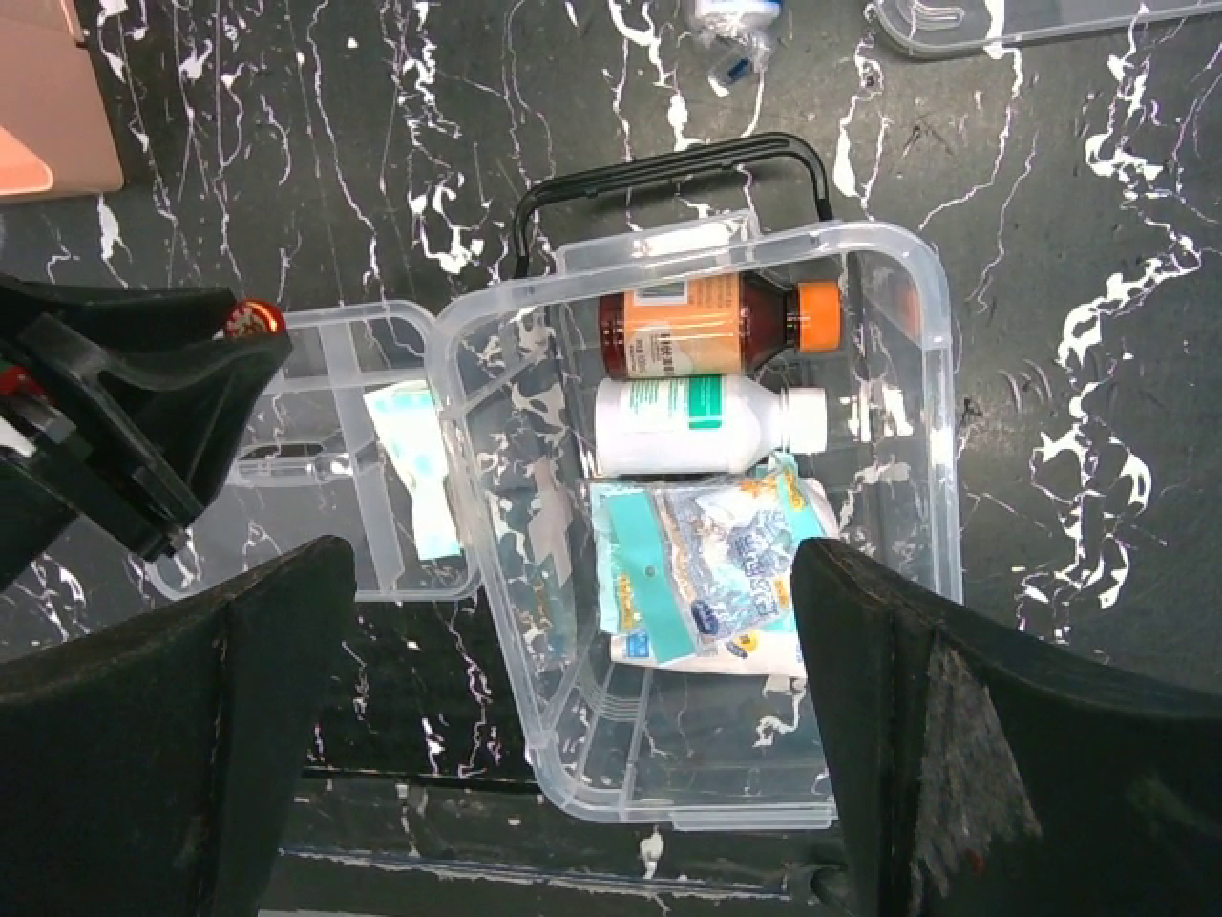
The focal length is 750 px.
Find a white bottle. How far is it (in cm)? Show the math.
Pixel: (694, 425)
Edge pixels: (596, 426), (827, 422)
Size in pixels = √((827 − 596)² + (426 − 422)²) = 231 px
True size ≈ 10.0 cm
Depth = focal length × true size ÷ size in pixels = 750 × 10.0 ÷ 231 = 32.5 cm
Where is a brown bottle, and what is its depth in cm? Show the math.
Pixel: (711, 325)
Edge pixels: (602, 340), (841, 310)
Size in pixels = √((841 − 602)² + (340 − 310)²) = 241 px
True size ≈ 9.8 cm
Depth = focal length × true size ÷ size in pixels = 750 × 9.8 ÷ 241 = 30.5 cm
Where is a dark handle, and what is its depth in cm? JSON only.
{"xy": [715, 157], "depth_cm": 32.1}
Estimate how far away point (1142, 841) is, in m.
0.059
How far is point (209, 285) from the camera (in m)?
0.389
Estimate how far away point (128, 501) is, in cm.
23.4
